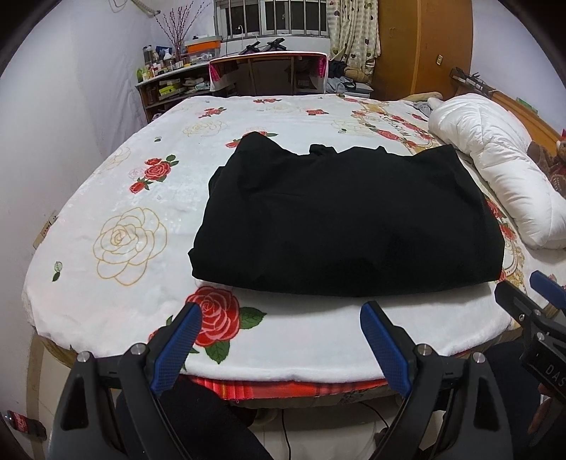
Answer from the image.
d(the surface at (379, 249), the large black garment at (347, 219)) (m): 0.055
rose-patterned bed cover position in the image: (134, 234)
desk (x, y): (269, 71)
